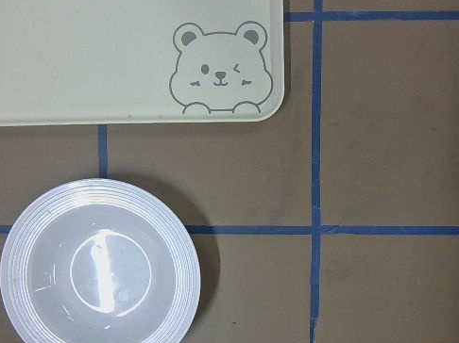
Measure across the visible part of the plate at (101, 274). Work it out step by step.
Real size ~ 22.0 cm
Opposite edges: (0, 278), (199, 278)
Apparent size = 199 - 0 = 199 px
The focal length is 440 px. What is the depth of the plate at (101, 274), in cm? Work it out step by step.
Depth = focal length * real size / apparent size = 440 * 22.0 / 199 = 48.6 cm
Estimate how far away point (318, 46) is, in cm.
48.6
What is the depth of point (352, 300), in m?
0.505
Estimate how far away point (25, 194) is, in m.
0.511
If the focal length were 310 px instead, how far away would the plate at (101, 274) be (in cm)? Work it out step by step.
Depth = focal length * real size / apparent size = 310 * 22.0 / 199 = 34.3 cm
